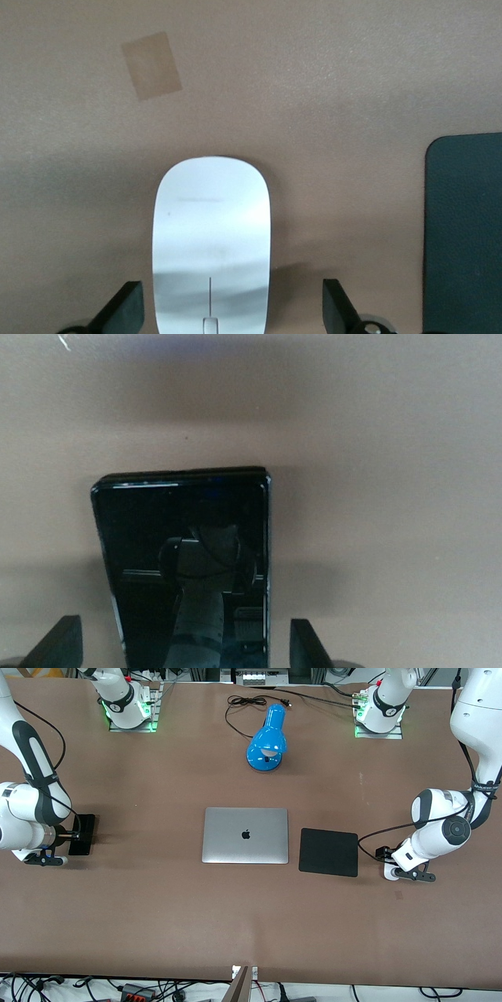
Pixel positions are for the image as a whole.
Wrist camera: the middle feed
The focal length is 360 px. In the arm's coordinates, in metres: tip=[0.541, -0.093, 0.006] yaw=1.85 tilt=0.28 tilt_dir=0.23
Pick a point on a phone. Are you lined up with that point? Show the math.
Phone: at (183, 578)
Spot straight below the gripper: (189, 626)
Gap right in the image ≈ -0.002 m
Gap up in the image ≈ 0.027 m
Image right, in the arm's axes = (cos(yaw), sin(yaw)) = (cos(1.85), sin(1.85)) = (-0.276, 0.961)
Image up, in the arm's axes = (-sin(yaw), cos(yaw)) = (-0.961, -0.276)
Move = gap right × image right + gap up × image up = -0.002 × (-0.276, 0.961) + 0.027 × (-0.961, -0.276) = (-0.025, -0.009) m
Target = tip + move = (0.541, -0.093) + (-0.025, -0.009) = (0.516, -0.102) m
Distance to move = √((-0.025)² + (-0.009)²) = 0.027 m
Lined up (within 0.02 m)? 0.027 ≥ 0.02, so no
